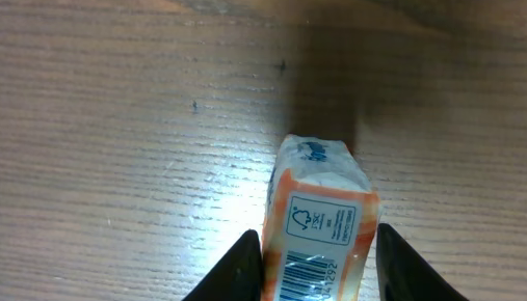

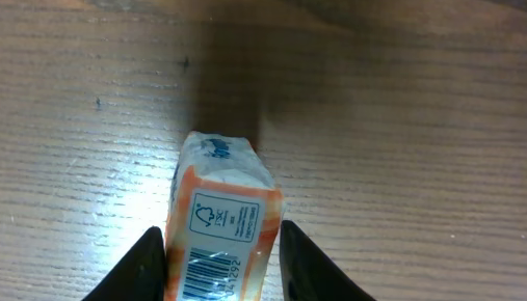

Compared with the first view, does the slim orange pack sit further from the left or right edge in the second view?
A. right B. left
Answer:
A.
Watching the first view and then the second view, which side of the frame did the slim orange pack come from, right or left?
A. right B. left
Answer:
A.
